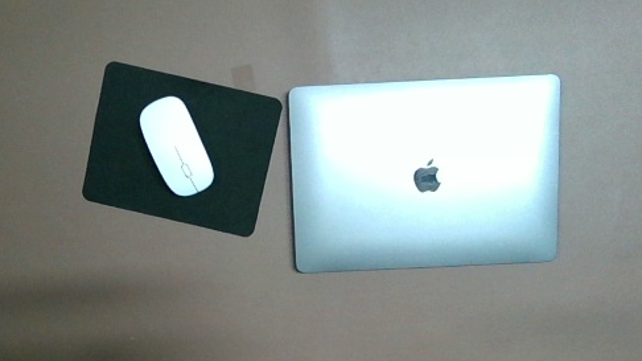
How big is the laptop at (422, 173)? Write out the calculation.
Real size ≈ 30.2 cm
Edges: (292, 180), (558, 167)
Apparent size = √((558 - 292)² + (180 - 167)²) = 266 px
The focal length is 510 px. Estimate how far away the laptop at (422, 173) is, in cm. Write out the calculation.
Depth = focal length · real size / apparent size = 510 · 30.2 / 266 = 57.9 cm
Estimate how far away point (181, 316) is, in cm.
61.8
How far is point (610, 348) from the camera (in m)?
0.609
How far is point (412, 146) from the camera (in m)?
0.577
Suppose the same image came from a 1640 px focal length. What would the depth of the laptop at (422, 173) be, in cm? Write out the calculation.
Depth = focal length · real size / apparent size = 1640 · 30.2 / 266 = 186.2 cm
